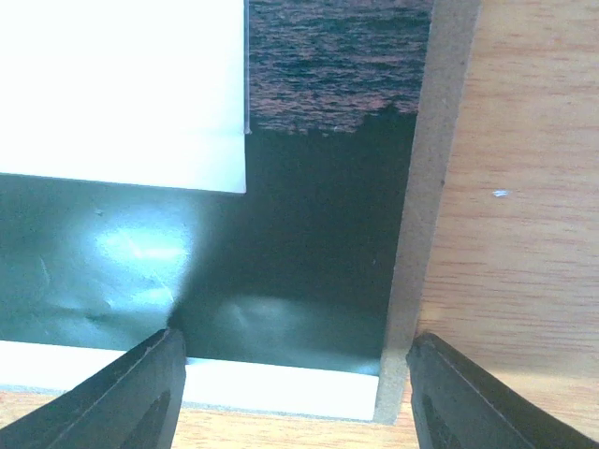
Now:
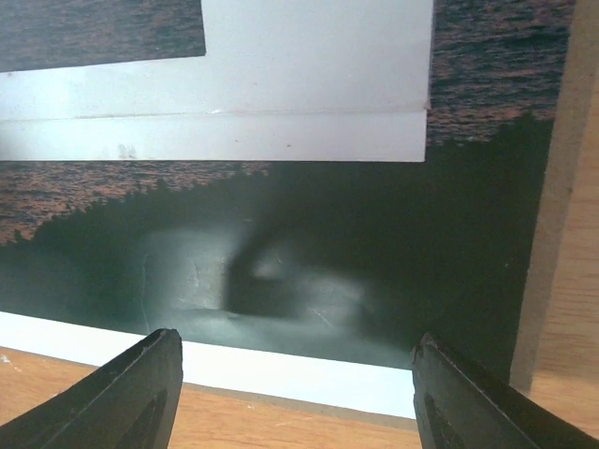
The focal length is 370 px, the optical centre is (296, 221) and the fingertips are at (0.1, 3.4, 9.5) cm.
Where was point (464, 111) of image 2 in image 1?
[328, 98]
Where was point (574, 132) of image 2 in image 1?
[446, 122]
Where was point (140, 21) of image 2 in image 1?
out of view
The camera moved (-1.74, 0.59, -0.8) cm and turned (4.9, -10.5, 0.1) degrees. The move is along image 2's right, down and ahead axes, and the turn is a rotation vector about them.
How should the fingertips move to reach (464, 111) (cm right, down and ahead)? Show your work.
Match in image 1: (328, 98)
Lens distortion: small
With the camera's turn undone = (328, 98) rotated by (-4.9, 10.5, -0.1) degrees = (396, 129)
Shift in x = 396 - 464 = -68 px
Pixels from centre = 396 - 296 = 100 px
Depth = (focal length * move right - pixels from centre * move ahead) / shift = (370 * (-1.74) - 100 * (-0.8)) / (-68) = (-643.8 - (-80)) / (-68) = -563.8 / (-68) = 8.3 cm
Right of the camera = (x - centre x) * depth / focal length = (464 - 296) * 8.3 / 370 = 3.8 cm
Down from the camera = (y - centre y) * depth / focal length = (111 - 221) * 8.3 / 370 = -2.5 cm
From the fingertips = (right, down, depth) - fingertips = (3.8, -2.5, 8.3) - (0.1, 3.4, 9.5) = (3.7, -5.9, -1.2) cm
Between the fingers? no
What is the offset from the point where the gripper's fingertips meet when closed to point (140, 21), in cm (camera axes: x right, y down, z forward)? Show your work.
Match in image 1: out of view, so can't triangulate
Depth by eye: about 9.4 cm
Right of the camera = (x - centre x) * depth / focal length = (140 - 296) * 9.4 / 370 = -4.0 cm
Down from the camera = (y - centre y) * depth / focal length = (21 - 221) * 9.4 / 370 = -5.1 cm
From the fingertips = (right, down, depth) - fingertips = (-4.0, -5.1, 9.4) - (0.1, 3.4, 9.5) = (-4.1, -8.5, -0.1) cm
Between the fingers? no
